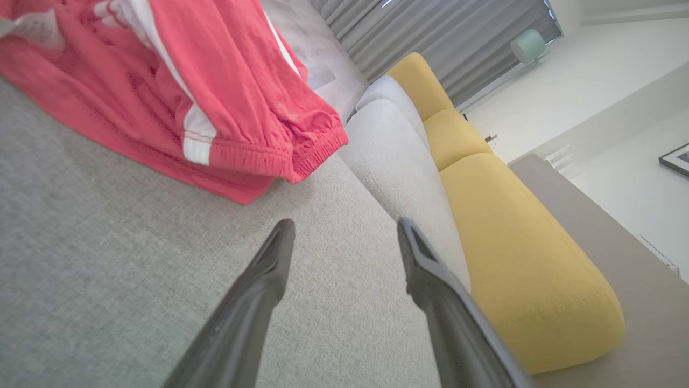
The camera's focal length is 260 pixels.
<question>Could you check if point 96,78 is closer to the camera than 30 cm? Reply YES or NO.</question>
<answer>YES</answer>
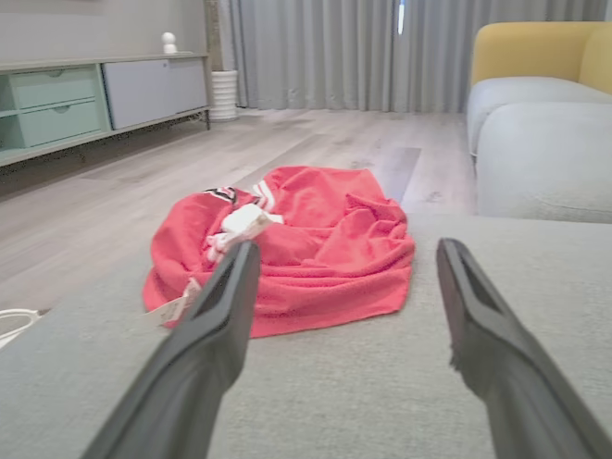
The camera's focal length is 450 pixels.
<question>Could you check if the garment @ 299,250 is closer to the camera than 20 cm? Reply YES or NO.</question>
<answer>NO</answer>
